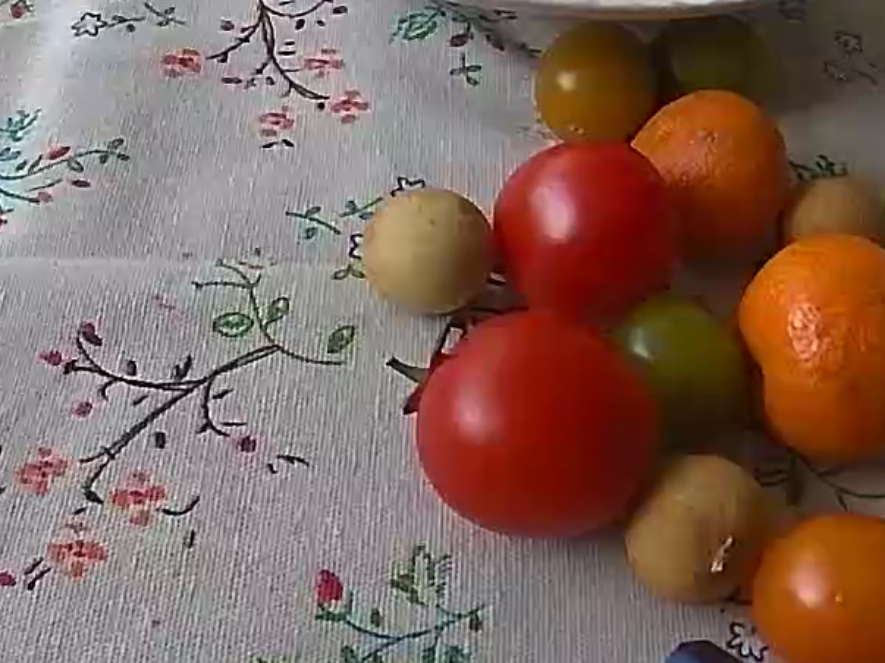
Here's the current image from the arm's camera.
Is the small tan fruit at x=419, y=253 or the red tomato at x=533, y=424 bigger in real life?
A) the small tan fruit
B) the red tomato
B
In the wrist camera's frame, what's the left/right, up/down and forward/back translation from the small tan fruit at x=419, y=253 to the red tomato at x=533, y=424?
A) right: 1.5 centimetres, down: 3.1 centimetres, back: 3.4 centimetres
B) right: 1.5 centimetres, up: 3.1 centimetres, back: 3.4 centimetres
A
